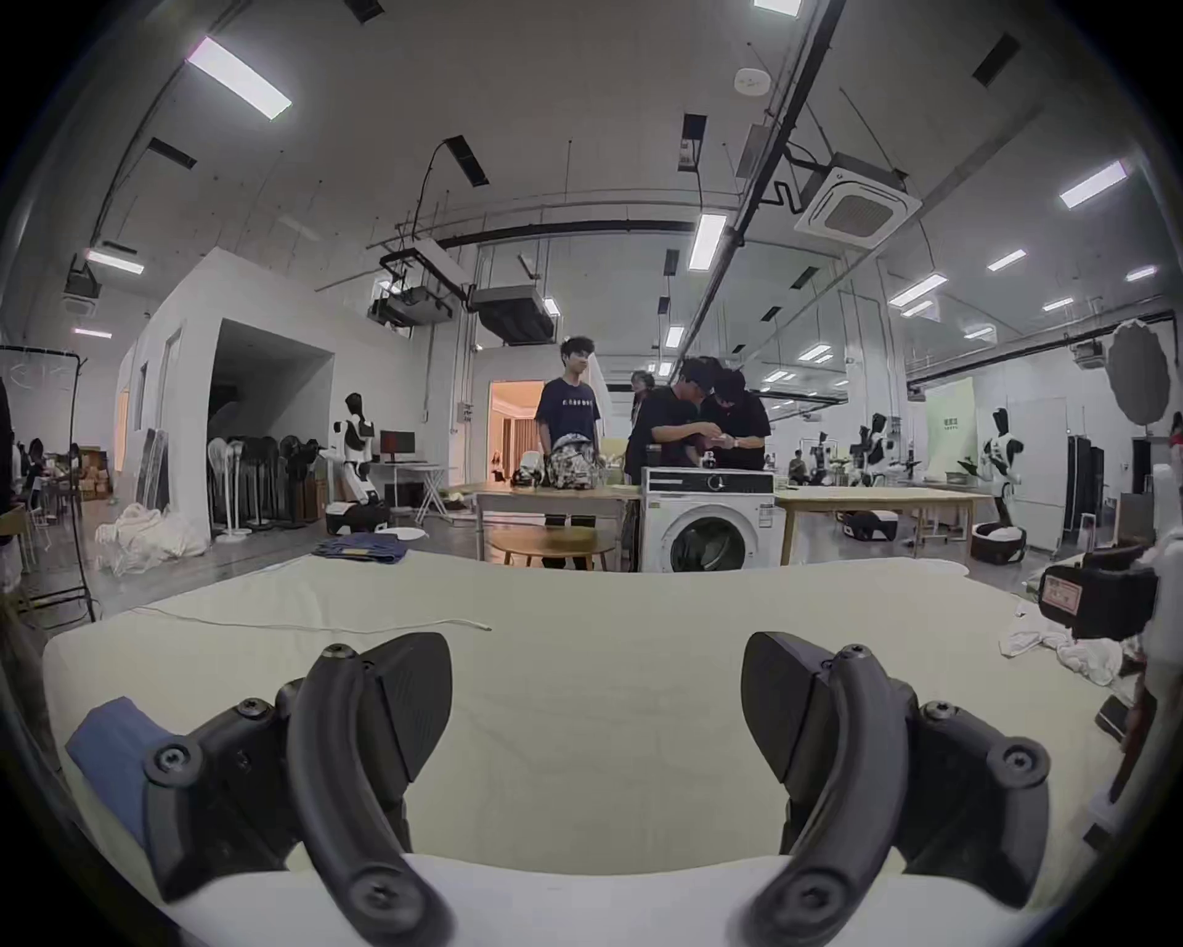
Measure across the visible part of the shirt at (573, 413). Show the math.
Physical size ≈ 44.3 cm
Edge pixels: (538, 407), (598, 418)
Size in the image = √((598 − 538)² + (418 − 407)²) = 61 px
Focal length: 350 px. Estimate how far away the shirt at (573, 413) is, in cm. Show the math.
Depth = focal length × physical size ÷ size in the image = 350 × 44.3 ÷ 61 = 254.2 cm
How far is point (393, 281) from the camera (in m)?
4.367
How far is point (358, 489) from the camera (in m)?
3.201
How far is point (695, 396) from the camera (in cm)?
204.6
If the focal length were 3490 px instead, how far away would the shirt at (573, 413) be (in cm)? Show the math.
Depth = focal length × physical size ÷ size in the image = 3490 × 44.3 ÷ 61 = 2534.5 cm
